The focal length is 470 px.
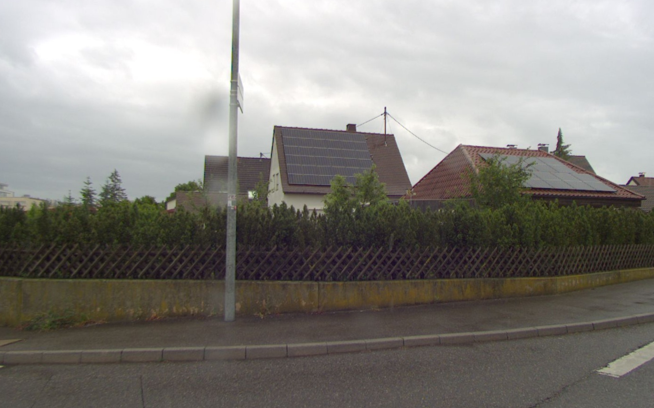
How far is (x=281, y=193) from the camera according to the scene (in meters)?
31.2

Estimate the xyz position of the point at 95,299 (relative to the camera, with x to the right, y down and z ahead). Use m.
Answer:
(-3.86, 1.53, 7.73)

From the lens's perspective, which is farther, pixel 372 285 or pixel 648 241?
pixel 648 241

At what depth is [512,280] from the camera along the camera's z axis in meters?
8.93

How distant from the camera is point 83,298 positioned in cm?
771

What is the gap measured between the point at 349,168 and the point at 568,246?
22.7 m

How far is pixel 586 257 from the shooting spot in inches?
401

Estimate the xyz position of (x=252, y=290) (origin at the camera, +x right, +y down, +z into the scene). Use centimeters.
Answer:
(-124, 138, 772)

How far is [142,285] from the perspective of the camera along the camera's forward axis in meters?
7.73

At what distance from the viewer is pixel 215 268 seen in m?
7.83

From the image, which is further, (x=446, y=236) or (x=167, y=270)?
(x=446, y=236)

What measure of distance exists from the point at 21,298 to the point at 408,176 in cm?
2813

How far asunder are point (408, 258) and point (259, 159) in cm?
4706

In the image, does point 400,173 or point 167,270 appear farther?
point 400,173

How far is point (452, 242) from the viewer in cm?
883

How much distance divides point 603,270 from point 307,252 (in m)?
6.89

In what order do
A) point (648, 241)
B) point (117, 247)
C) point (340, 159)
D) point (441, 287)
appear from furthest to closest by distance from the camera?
1. point (340, 159)
2. point (648, 241)
3. point (441, 287)
4. point (117, 247)

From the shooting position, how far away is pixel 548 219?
9.82m

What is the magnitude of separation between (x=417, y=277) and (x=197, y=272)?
406cm

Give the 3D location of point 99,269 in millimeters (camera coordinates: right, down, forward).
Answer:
(-3819, 1061, 7789)

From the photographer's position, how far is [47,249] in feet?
25.7

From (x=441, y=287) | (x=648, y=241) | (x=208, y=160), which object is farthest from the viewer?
(x=208, y=160)

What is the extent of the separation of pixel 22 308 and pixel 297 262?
464cm
